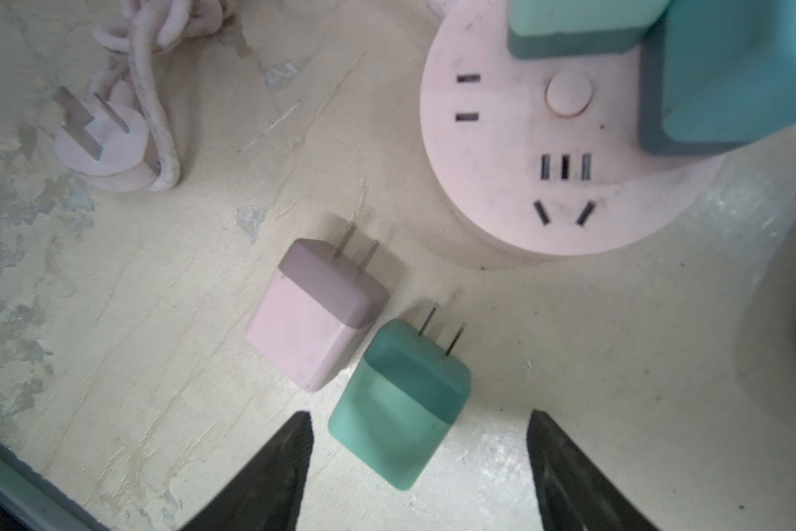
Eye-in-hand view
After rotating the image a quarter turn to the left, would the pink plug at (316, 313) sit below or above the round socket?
Below
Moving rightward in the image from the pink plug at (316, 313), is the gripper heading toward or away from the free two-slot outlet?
Toward
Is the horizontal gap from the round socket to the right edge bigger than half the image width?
No
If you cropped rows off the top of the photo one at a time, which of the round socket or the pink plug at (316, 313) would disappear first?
The round socket
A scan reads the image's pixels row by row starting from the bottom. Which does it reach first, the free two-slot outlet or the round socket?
The round socket
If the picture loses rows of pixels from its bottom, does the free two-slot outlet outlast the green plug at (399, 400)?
Yes
